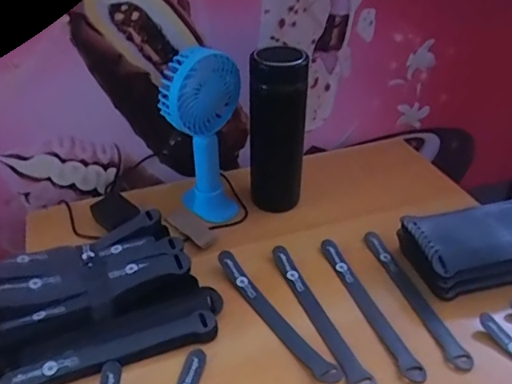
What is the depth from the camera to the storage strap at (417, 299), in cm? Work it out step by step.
Edges: (365, 234), (469, 371)
Actual span across the line of sight ≈ 19.0 cm
Span in pixels = √((469 - 365)² + (371 - 234)²) = 172 px
Focal length ≈ 480 px
Depth = focal length × actual span / span in pixels = 480 × 19.0 / 172 = 53.0 cm
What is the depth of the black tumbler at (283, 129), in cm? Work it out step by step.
Edges: (279, 46), (279, 213)
Actual span across the line of sight ≈ 21.5 cm
Span in pixels = 213 - 46 = 167 px
Depth = focal length × actual span / span in pixels = 480 × 21.5 / 167 = 61.8 cm
